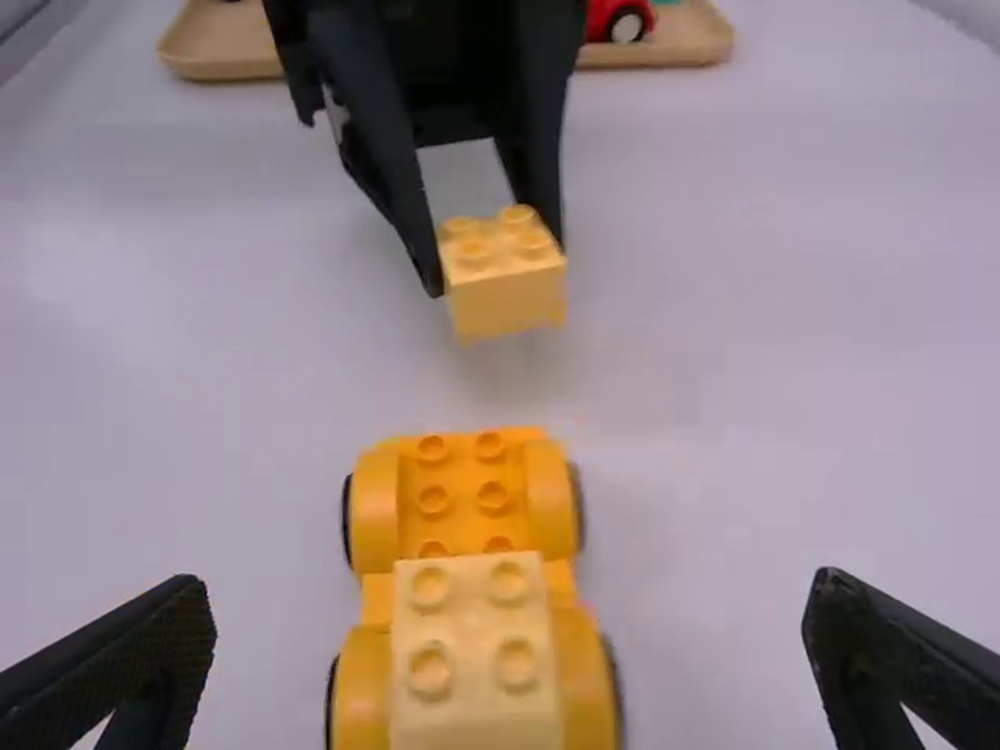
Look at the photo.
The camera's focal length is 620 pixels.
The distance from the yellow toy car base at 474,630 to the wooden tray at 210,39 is 45.6 centimetres.
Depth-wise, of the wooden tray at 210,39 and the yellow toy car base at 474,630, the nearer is the yellow toy car base.
